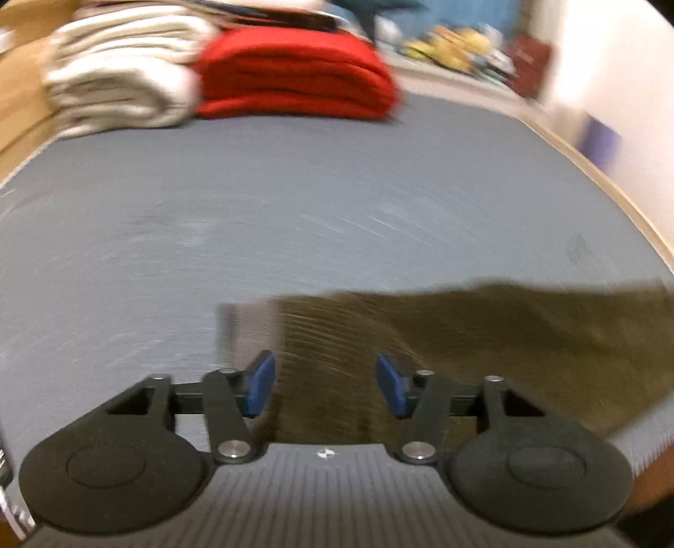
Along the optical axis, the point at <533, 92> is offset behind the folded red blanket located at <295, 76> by 422 millimetres.
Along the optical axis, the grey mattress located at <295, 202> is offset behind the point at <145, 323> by 185 millimetres.
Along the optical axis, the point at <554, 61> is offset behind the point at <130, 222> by 562 millimetres.
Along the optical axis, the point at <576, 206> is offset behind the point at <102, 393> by 390 millimetres.
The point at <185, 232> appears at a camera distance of 416 millimetres.
